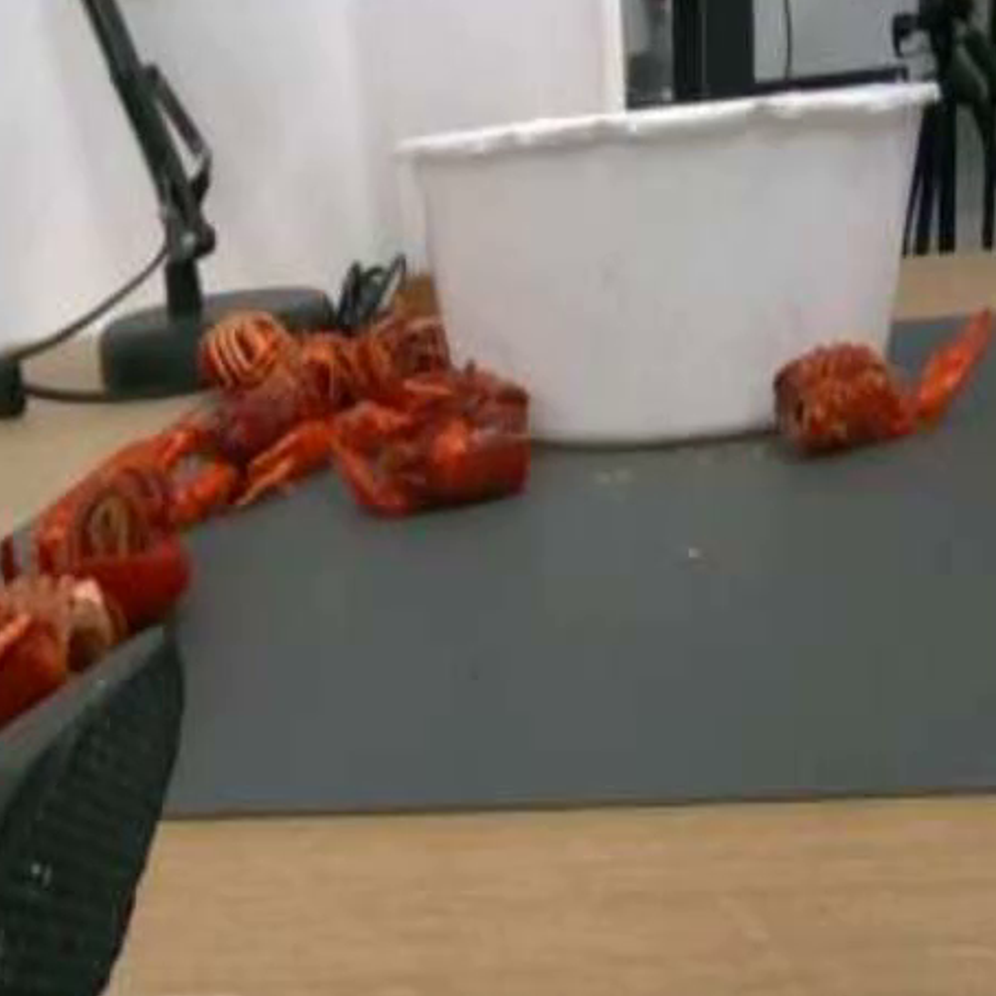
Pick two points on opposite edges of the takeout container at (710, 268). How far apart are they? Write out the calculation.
Real span ≈ 17.8 cm
Edge pixels: (440, 298), (900, 248)
Apparent span = √((900 − 440)² + (298 − 248)²) = 463 px
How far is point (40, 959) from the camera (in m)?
0.089
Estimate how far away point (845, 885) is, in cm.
18.1
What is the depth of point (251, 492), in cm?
39.3
